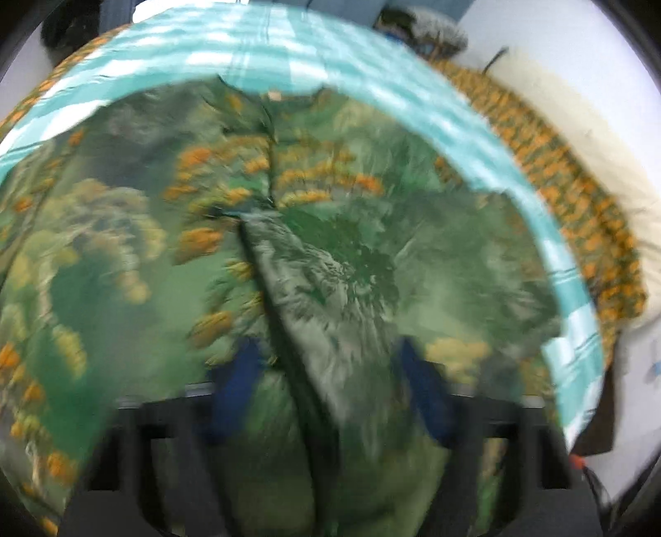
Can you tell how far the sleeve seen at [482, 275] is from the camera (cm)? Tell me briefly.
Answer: Along the camera's viewing axis, the sleeve seen at [482, 275] is 18.1 cm out.
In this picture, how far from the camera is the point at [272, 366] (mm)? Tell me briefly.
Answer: The depth of the point at [272, 366] is 115 mm.
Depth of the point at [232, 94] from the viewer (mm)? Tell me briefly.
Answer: The camera sees the point at [232, 94] at a depth of 182 mm.
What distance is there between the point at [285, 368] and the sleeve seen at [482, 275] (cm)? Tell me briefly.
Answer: Straight-line distance, the point at [285, 368] to the sleeve seen at [482, 275]: 16.6 cm.
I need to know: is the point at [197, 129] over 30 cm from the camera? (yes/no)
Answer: no
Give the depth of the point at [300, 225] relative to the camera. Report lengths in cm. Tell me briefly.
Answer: The estimated depth of the point at [300, 225] from the camera is 15.9 cm.
